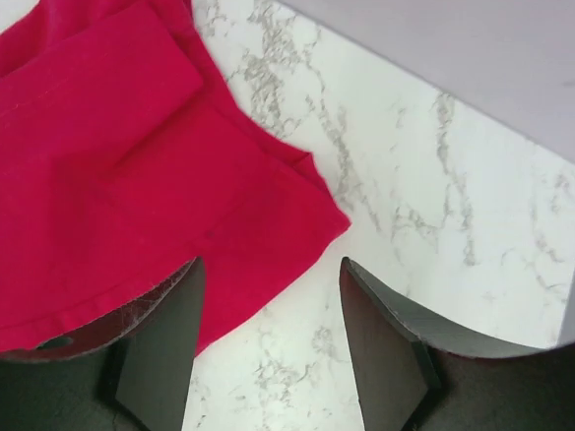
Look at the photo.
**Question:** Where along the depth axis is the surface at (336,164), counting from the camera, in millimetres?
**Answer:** 296 mm from the camera.

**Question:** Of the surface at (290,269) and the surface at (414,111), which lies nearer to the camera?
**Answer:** The closer one is the surface at (290,269).

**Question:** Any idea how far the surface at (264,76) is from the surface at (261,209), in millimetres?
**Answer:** 97 mm

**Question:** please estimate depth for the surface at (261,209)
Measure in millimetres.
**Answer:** 267 mm, roughly.

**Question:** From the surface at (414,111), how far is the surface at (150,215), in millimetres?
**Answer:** Roughly 224 mm in a straight line.

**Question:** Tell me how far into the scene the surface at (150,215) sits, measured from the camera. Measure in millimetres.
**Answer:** It's about 245 mm away.

